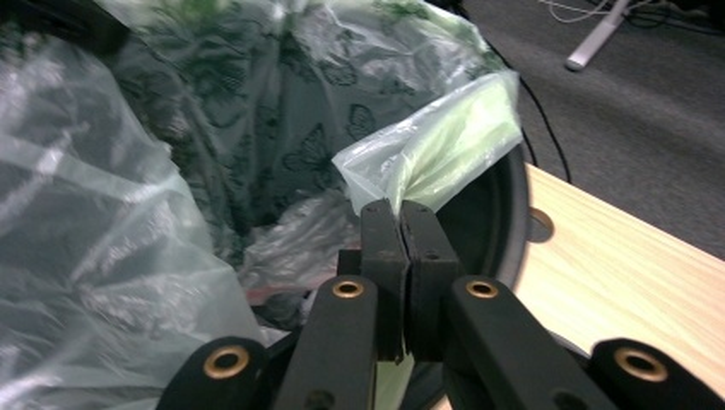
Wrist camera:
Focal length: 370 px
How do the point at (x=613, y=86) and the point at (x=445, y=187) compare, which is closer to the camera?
point at (x=445, y=187)
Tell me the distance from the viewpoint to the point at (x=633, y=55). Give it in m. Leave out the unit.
1.57
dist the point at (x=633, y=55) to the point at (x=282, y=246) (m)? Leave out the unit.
1.88
